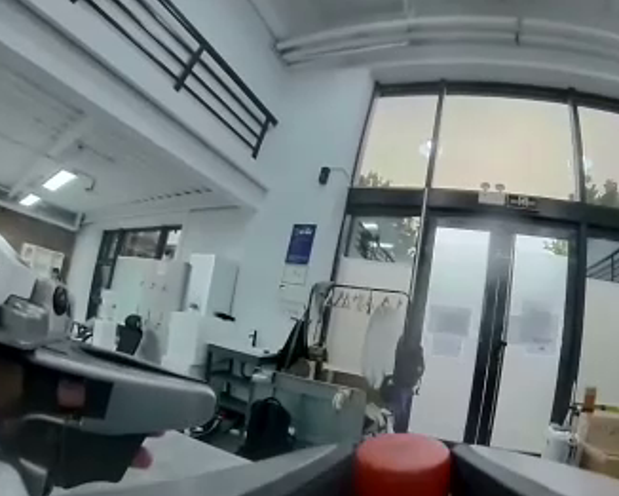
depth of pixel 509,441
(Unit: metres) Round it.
approximately 1.8 metres
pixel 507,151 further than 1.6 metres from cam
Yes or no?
yes
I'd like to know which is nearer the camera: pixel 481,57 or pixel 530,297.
pixel 530,297
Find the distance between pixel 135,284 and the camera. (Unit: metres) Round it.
approximately 4.2 metres
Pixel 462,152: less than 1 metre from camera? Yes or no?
no
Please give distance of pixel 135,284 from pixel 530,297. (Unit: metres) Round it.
approximately 5.1 metres
